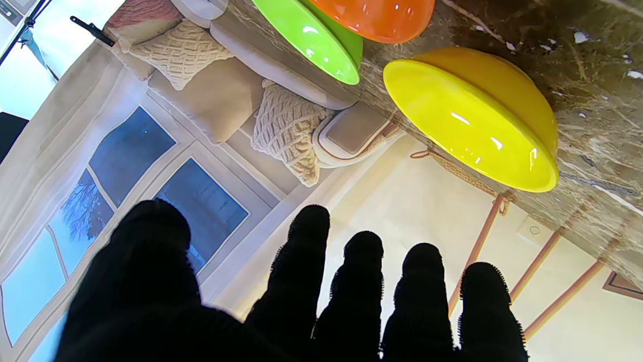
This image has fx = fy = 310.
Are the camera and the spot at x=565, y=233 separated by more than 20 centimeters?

Yes.

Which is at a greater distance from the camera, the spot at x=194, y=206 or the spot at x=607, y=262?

The spot at x=194, y=206.

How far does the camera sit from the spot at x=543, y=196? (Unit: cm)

~38.5 centimeters.

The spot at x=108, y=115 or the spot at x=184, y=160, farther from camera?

The spot at x=108, y=115.

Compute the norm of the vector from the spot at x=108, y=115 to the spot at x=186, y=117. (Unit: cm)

~25.3 centimeters.

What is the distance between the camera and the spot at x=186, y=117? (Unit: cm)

~74.2 centimeters.

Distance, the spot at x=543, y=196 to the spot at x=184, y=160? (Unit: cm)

~67.2 centimeters.

